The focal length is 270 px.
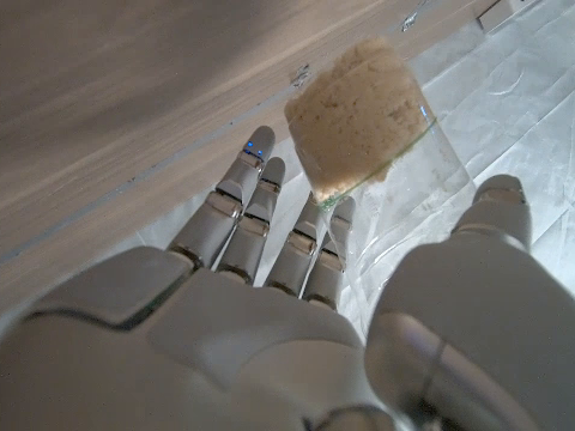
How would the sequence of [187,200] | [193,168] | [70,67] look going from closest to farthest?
1. [70,67]
2. [193,168]
3. [187,200]

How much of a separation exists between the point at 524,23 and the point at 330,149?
991mm

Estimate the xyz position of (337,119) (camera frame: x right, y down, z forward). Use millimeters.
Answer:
(21, -37, 110)

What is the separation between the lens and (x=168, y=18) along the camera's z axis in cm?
11.5

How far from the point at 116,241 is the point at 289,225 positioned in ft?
1.012

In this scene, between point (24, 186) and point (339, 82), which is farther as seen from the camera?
point (24, 186)

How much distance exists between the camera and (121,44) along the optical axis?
11.3 cm

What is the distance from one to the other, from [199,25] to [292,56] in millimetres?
111

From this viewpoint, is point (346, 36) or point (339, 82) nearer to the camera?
point (339, 82)

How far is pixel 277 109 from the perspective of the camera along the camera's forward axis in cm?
33.2

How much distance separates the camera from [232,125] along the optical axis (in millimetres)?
285

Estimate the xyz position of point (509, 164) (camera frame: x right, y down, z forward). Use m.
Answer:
(0.580, -0.122, 0.684)

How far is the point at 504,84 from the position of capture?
696 millimetres

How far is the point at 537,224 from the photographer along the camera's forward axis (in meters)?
0.697

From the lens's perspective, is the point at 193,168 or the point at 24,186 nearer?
the point at 24,186

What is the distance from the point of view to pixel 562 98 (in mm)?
737

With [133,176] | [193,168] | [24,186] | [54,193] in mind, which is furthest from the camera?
[193,168]

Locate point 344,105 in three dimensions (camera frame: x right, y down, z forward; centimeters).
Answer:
(2.3, -4.1, 10.8)

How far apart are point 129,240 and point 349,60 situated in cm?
49.8

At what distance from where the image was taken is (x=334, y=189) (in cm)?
11.5

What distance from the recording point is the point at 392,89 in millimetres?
104

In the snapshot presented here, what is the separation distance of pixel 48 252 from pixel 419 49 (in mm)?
740

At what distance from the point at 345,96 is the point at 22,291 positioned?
0.492 metres
